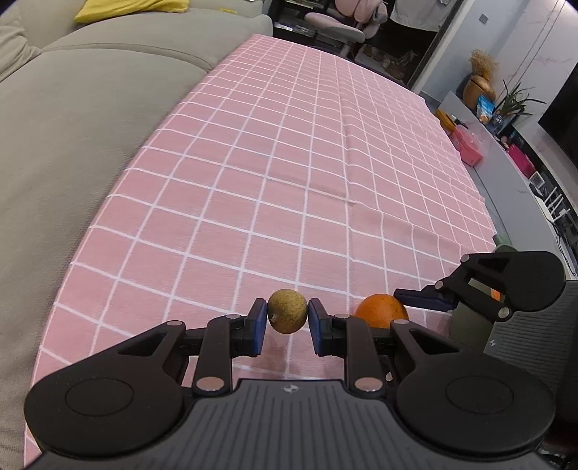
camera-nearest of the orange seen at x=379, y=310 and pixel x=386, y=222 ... The orange seen at x=379, y=310
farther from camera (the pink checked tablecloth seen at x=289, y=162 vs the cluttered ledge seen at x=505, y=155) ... The cluttered ledge
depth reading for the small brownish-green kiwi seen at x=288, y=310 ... 14 cm
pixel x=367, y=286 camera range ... 25 cm
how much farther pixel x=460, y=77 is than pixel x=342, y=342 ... 194 cm
